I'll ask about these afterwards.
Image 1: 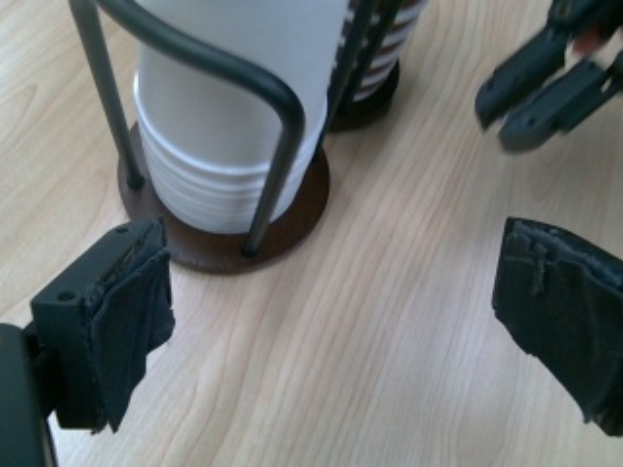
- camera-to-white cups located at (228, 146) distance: 142 mm
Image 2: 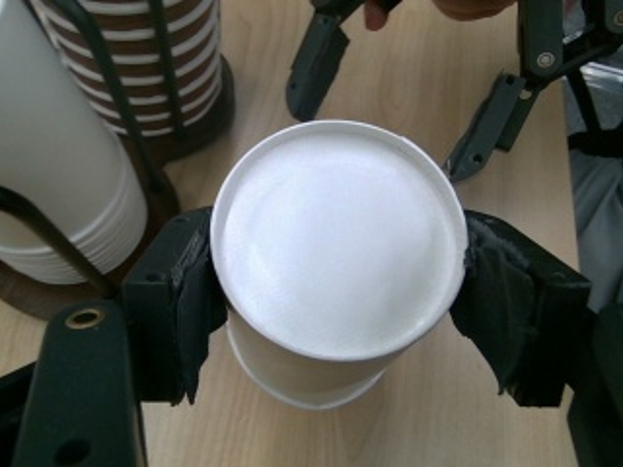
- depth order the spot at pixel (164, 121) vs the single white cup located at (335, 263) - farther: the spot at pixel (164, 121)
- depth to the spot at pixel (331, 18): 166 mm
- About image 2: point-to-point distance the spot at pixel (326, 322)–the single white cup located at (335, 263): 12 mm
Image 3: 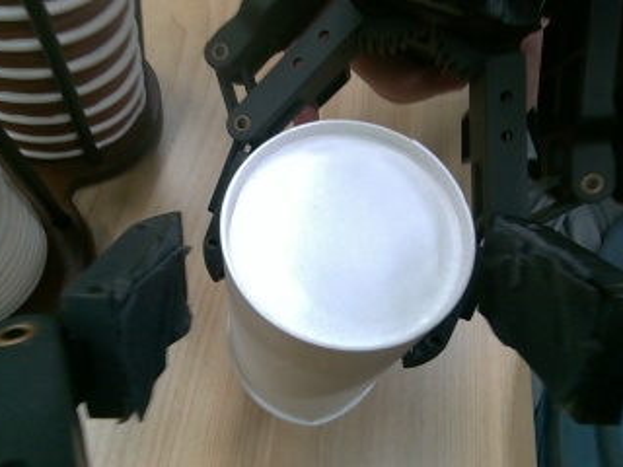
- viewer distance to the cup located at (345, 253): 84 mm
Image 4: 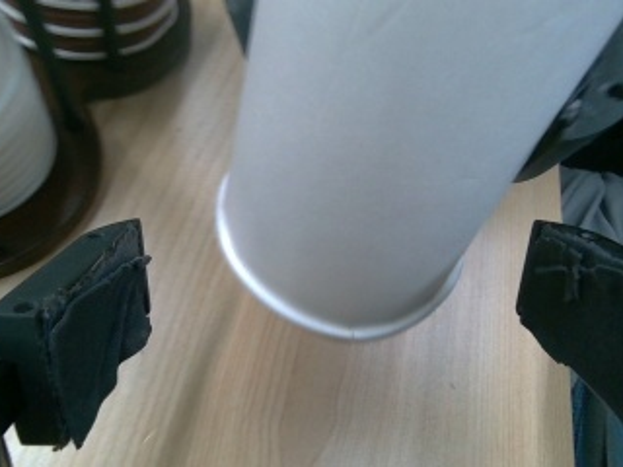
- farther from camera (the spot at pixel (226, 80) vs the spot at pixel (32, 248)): the spot at pixel (226, 80)
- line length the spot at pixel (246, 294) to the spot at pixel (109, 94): 118 mm
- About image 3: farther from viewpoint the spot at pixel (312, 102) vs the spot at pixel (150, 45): the spot at pixel (150, 45)
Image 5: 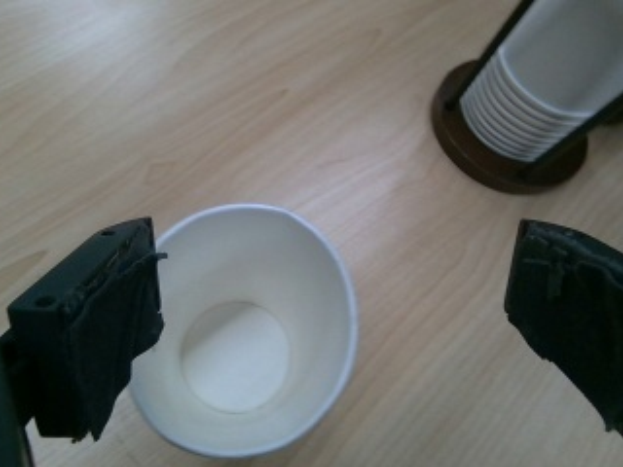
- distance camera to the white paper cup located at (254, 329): 212 mm
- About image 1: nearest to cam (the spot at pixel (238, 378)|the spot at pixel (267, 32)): the spot at pixel (267, 32)
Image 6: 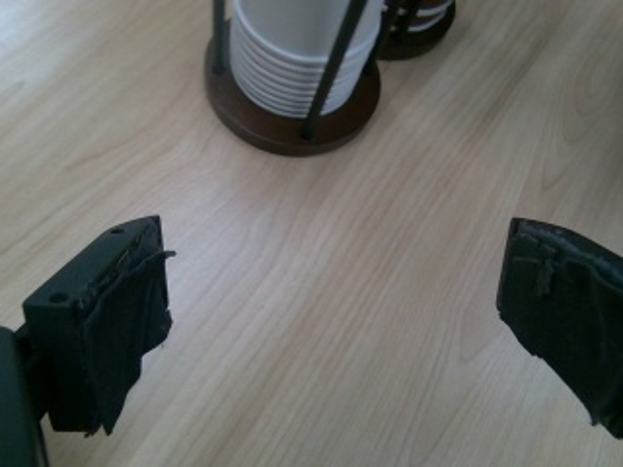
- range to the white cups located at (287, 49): 194 mm
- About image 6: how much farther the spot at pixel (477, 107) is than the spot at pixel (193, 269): 78 mm
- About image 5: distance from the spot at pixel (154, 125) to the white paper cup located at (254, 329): 139 mm
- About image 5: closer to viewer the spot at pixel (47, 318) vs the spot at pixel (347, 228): the spot at pixel (47, 318)
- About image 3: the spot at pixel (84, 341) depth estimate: 67 mm
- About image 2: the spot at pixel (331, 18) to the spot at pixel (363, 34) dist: 175 mm
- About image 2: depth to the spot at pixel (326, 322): 81 mm
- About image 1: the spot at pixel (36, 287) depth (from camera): 181 mm
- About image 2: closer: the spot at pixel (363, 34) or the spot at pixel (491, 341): the spot at pixel (491, 341)
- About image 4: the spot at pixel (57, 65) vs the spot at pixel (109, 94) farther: the spot at pixel (109, 94)
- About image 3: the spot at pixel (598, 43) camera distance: 109 mm
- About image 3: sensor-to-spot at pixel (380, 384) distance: 216 mm
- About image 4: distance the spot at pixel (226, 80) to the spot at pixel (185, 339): 139 mm
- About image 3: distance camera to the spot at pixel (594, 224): 295 mm
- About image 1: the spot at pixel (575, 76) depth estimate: 158 mm
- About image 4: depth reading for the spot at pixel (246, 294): 182 mm
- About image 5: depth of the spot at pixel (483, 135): 271 mm
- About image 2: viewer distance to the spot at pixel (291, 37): 313 mm
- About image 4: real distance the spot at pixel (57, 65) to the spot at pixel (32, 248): 69 mm
